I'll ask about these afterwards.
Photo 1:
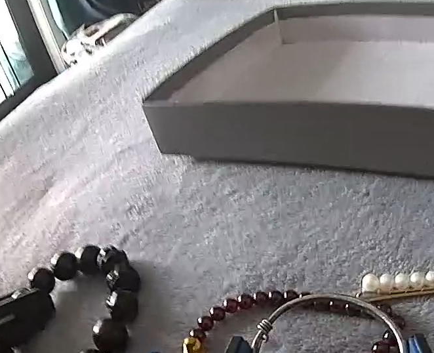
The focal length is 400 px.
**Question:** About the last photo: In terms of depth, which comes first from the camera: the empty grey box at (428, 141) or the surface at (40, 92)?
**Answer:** The empty grey box at (428, 141).

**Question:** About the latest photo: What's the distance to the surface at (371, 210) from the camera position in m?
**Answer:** Looks like 0.159 m.

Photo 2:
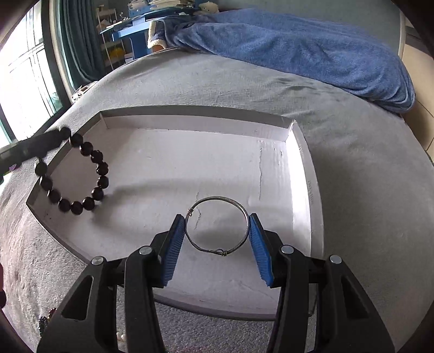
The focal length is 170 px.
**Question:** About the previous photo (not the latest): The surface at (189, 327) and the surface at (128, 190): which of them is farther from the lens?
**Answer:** The surface at (128, 190) is more distant.

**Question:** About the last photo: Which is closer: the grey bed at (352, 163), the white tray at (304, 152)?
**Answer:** It's the white tray.

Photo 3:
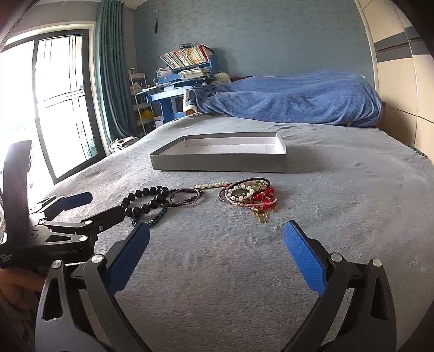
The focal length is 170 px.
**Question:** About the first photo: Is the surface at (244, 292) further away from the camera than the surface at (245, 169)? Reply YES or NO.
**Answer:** NO

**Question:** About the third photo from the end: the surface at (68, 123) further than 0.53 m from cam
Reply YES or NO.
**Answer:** NO

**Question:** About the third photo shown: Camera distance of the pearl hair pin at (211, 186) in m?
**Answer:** The depth is 0.278 m.

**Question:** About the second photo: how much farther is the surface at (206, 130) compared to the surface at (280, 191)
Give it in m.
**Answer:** Something like 0.056 m.

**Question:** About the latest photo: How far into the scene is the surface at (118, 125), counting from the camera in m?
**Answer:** About 1.736 m.

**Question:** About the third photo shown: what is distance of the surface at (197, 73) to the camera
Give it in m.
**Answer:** About 1.239 m from the camera.

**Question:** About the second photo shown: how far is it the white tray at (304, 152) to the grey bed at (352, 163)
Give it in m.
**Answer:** I get 0.124 m.

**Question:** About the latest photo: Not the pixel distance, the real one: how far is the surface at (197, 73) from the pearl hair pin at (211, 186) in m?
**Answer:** 1.340 m or so.

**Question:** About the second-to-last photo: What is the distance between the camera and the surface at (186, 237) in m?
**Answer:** Around 0.124 m.

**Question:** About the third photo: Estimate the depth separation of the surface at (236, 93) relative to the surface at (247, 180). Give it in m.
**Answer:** The surface at (236, 93) is 0.800 m farther back.

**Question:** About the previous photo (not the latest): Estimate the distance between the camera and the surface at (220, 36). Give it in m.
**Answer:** 0.568 m or so.

